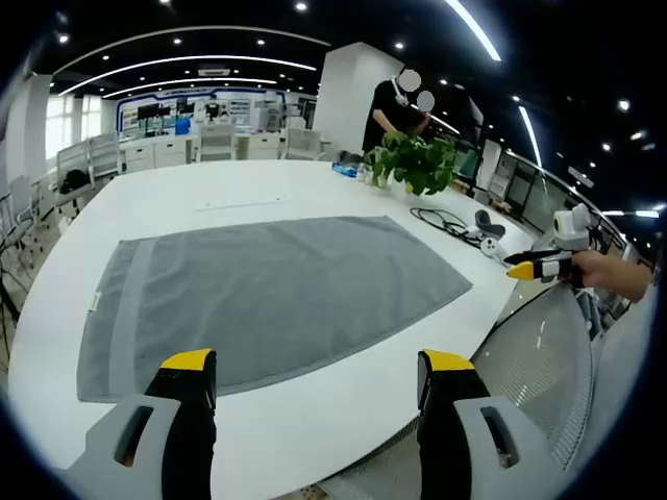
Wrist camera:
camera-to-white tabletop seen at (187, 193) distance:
57 cm
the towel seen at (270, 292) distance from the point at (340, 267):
14 cm
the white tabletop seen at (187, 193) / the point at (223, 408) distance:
63 cm
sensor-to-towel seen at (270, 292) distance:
31 cm
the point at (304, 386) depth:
20 cm
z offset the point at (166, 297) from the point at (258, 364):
4 cm
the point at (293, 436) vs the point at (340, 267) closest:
the point at (293, 436)
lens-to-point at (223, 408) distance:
16 cm
